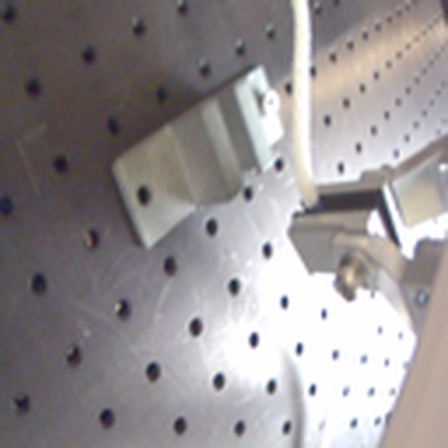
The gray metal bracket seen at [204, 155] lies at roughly 137 mm from the camera.
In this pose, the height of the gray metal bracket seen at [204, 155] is 28 mm.
